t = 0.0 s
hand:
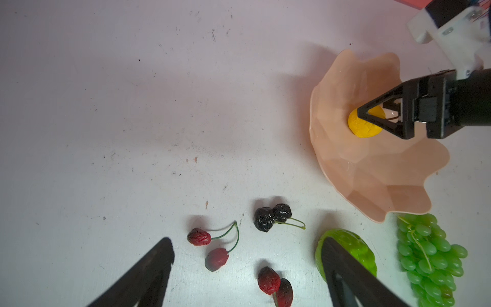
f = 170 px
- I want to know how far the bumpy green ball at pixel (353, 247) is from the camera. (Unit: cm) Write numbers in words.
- twenty-three centimetres
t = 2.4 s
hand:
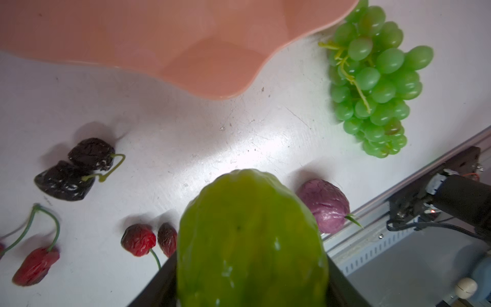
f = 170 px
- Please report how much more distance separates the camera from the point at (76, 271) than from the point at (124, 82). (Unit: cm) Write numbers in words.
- four centimetres
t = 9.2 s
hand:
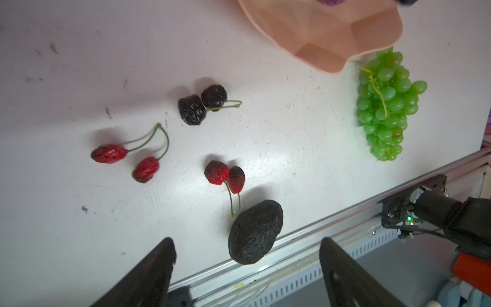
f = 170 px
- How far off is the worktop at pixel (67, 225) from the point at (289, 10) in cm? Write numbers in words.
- thirty-five centimetres
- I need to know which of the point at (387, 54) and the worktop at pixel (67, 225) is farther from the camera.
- the point at (387, 54)
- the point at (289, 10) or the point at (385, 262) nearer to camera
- the point at (289, 10)
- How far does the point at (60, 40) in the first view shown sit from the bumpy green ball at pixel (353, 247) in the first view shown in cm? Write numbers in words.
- forty-eight centimetres
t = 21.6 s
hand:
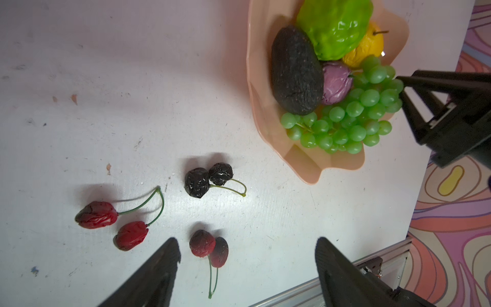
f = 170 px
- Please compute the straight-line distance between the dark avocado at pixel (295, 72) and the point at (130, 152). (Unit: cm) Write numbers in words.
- eighteen centimetres
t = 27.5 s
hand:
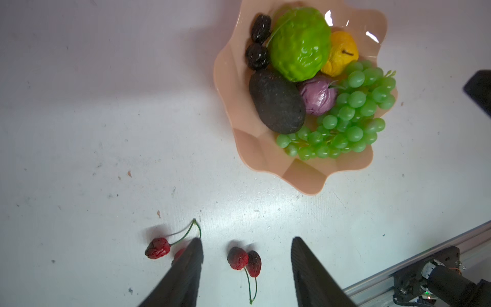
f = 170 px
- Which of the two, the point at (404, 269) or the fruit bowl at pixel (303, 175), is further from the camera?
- the point at (404, 269)
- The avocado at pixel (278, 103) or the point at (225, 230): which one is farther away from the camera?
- the point at (225, 230)
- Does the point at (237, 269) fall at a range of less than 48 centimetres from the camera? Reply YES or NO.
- YES
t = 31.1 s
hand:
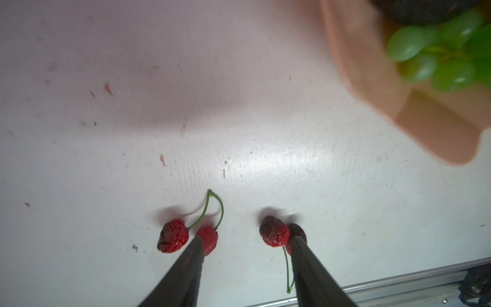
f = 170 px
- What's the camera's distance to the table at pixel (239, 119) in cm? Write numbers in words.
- fifteen centimetres
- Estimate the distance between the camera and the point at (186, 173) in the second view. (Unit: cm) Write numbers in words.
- eighteen centimetres
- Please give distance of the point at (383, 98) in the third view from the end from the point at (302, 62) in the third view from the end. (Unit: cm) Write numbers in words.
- twelve centimetres
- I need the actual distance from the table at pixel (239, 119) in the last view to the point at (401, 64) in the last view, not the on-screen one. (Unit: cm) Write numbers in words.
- twelve centimetres
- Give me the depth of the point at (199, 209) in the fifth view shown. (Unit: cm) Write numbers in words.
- twenty-five centimetres
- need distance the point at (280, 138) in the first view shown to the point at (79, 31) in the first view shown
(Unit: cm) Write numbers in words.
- thirty-three centimetres
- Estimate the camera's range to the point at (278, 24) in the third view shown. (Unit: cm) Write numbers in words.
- nineteen centimetres
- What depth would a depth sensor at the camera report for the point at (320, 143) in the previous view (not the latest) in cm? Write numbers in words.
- twenty-three centimetres
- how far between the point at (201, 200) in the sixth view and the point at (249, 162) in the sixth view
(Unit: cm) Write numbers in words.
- six centimetres
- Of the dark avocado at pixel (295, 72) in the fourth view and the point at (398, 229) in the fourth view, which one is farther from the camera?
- the point at (398, 229) in the fourth view
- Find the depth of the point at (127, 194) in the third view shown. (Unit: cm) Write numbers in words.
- twenty-one centimetres
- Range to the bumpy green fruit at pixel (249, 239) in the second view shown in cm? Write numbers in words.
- six centimetres
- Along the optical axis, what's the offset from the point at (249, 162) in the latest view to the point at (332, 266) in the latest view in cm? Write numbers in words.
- eight centimetres
